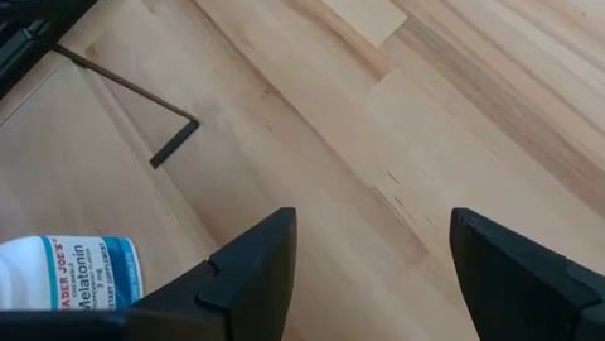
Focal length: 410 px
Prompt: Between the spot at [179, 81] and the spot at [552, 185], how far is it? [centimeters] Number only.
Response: 36.9

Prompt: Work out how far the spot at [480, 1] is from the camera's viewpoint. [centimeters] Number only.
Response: 34.6

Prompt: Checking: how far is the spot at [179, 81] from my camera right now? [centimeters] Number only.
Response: 44.4

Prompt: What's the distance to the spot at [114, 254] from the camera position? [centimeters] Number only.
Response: 22.3

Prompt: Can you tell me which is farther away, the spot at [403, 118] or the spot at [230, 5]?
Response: spot at [230, 5]

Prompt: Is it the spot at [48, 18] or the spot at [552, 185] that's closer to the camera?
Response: spot at [552, 185]

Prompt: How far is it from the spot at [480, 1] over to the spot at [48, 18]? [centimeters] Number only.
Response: 47.5

